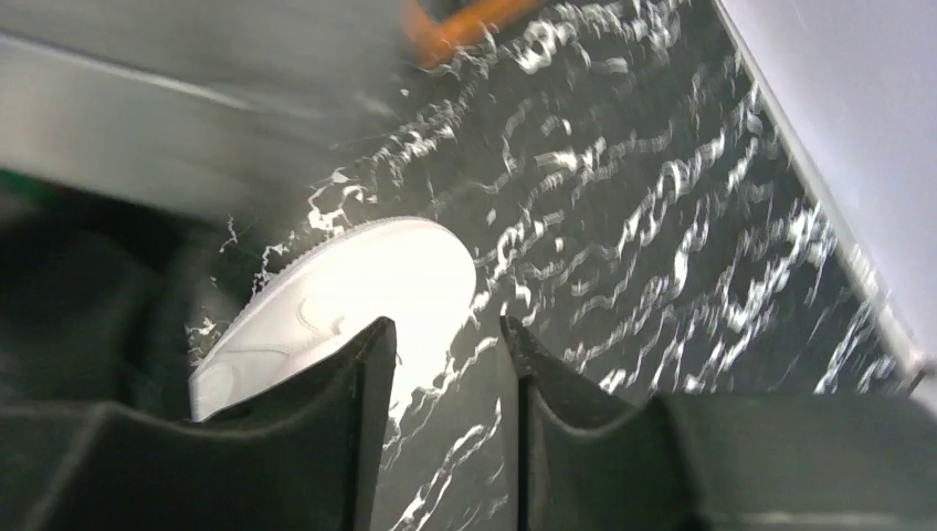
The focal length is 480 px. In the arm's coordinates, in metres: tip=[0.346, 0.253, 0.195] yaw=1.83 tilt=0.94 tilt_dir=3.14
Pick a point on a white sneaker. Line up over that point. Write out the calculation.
White sneaker: pixel (391, 270)
Spot straight below the gripper: (377, 308)
Offset right in the image ≈ 0.009 m
Offset up in the image ≈ 0.021 m
Image right, in the arm's axes = (cos(yaw), sin(yaw)) = (cos(1.83), sin(1.83)) = (-0.256, 0.967)
Image up, in the arm's axes = (-sin(yaw), cos(yaw)) = (-0.967, -0.256)
Move = offset right · image right + offset up · image up = 0.009 · (-0.256, 0.967) + 0.021 · (-0.967, -0.256) = (-0.023, 0.003) m
New position = tip + move = (0.346, 0.253) + (-0.023, 0.003) = (0.323, 0.256) m
Length of the move = √((-0.023)² + 0.003²) = 0.023 m
Lined up already (within 0.02 m)? 0.023 ≥ 0.02, so no
